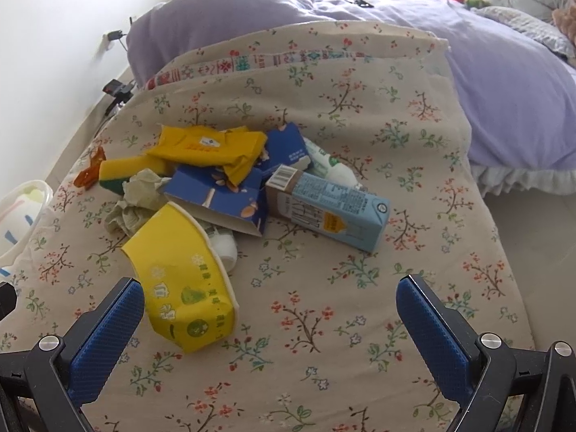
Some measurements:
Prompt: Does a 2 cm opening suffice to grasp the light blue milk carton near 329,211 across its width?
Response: no

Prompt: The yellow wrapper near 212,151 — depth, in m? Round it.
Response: around 0.30 m

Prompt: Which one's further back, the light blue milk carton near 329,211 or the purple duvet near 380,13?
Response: the purple duvet

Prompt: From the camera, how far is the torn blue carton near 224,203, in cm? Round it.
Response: around 27 cm

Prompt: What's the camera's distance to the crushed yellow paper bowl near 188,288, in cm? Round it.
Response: around 20 cm

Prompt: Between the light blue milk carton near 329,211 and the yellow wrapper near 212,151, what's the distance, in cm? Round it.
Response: around 15 cm

